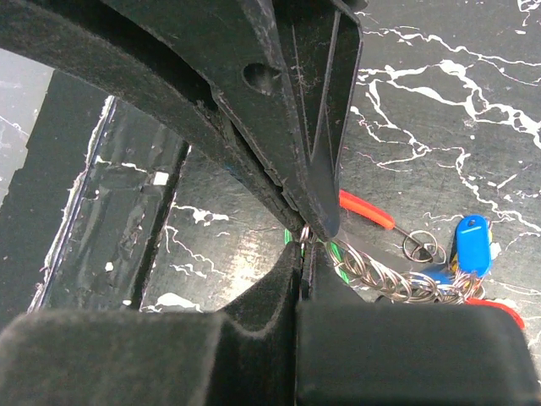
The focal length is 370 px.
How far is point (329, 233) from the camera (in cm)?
13.7
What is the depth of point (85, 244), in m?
0.271
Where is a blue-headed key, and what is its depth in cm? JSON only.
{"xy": [472, 230], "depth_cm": 25.2}
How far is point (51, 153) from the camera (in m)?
0.282
